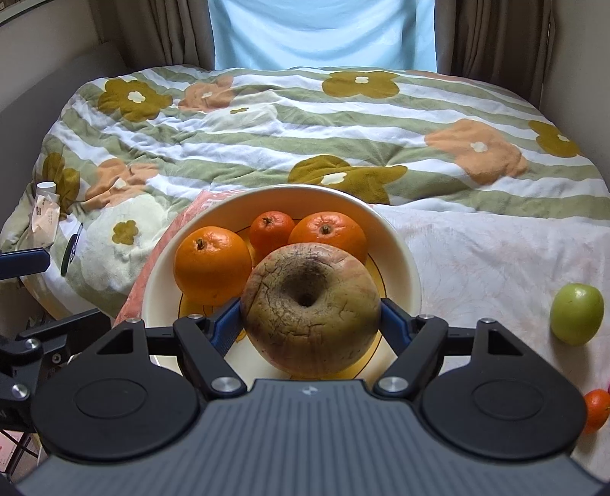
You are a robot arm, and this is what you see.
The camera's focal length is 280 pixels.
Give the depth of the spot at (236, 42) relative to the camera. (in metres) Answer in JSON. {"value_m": 1.196}
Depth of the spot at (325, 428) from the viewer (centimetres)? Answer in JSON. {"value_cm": 4.5}
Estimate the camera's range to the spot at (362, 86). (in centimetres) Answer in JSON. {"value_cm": 84.0}
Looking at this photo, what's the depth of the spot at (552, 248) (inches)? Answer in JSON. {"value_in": 8.3}
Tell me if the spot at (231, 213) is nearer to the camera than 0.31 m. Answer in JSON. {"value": true}
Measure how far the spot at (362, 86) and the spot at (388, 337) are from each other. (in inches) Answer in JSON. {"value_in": 36.2}
